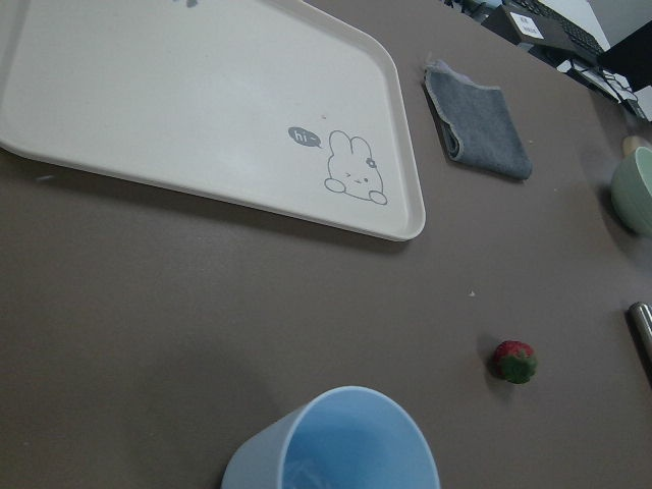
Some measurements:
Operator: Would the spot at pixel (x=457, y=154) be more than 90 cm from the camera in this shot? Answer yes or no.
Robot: no
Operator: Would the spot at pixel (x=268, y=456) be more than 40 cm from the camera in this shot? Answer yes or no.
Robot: no
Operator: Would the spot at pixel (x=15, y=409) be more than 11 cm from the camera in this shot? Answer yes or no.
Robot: yes
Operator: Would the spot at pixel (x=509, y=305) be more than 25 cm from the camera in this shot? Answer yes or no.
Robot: yes
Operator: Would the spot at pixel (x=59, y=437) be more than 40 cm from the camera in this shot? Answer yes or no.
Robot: no
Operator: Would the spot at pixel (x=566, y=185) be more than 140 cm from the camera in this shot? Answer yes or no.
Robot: no
